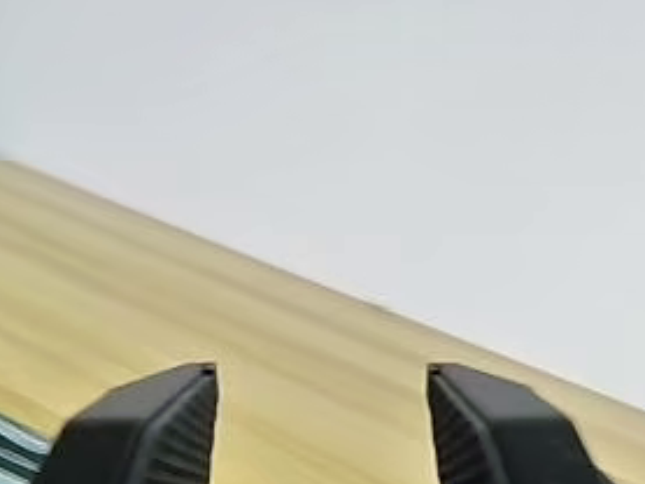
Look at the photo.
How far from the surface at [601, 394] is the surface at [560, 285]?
4.2 in
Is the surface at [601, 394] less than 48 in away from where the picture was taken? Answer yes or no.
yes
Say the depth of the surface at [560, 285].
24.8 in
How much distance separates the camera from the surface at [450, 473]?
3.2 in
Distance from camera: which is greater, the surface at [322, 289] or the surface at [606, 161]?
the surface at [322, 289]
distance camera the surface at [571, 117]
24.0 in
